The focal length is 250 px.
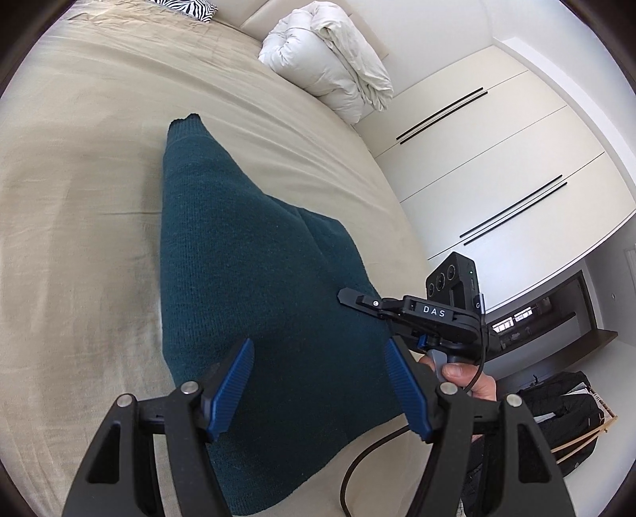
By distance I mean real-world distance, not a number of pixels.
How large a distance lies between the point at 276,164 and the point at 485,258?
5.098ft

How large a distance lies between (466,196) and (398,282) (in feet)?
4.500

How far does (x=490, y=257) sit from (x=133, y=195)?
1.762 meters

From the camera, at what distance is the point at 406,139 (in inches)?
66.33

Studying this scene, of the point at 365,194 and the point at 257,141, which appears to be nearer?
the point at 257,141

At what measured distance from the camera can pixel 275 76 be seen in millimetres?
683

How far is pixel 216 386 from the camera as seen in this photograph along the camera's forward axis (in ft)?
0.240

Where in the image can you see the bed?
(80, 191)

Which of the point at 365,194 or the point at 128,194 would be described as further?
the point at 365,194

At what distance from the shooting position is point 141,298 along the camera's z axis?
0.429 ft

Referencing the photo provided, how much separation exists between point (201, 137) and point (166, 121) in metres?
0.096

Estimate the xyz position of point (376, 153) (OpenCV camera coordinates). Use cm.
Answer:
(49.5, -103.0, 184.6)

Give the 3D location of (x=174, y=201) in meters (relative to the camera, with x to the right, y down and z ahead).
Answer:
(-0.100, -0.052, 0.144)

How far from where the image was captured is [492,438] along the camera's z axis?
5.2cm

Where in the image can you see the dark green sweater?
(254,302)

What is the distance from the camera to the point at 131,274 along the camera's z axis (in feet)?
0.429

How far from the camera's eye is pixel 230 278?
0.143 m

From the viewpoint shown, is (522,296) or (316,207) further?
(522,296)

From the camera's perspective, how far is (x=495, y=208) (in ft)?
4.261
